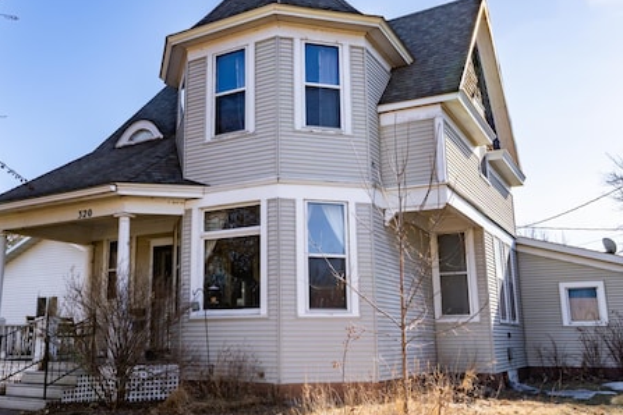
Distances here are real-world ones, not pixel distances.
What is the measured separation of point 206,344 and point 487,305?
5.88m

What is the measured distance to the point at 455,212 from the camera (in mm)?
11327

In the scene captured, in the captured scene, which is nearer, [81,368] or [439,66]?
[81,368]

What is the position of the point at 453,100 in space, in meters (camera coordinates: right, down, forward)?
(2.55, -1.93, 10.65)

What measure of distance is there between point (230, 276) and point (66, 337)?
2.78m

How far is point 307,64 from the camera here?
10.4m

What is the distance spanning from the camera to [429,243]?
501 inches

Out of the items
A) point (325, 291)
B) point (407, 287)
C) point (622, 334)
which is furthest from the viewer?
point (622, 334)

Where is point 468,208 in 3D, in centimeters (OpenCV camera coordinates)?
(313, 1, 1188)

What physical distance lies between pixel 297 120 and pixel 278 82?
75 cm

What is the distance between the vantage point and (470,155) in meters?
13.0

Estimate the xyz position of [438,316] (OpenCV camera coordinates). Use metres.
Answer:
(2.67, 2.31, 12.60)

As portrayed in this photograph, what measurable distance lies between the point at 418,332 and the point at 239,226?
4.24 meters

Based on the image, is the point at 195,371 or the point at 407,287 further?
the point at 407,287

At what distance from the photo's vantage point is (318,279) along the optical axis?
974cm

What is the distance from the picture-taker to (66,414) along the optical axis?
773cm

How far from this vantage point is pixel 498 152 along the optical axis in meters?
15.2

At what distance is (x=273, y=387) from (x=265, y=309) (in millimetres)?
1207

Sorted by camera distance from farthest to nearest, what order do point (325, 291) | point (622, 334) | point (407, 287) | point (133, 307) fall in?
point (622, 334)
point (407, 287)
point (325, 291)
point (133, 307)

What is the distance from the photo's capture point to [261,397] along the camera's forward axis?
8.95 meters

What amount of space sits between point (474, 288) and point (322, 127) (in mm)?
5070

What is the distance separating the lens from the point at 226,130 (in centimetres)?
1049

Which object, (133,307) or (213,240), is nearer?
(133,307)
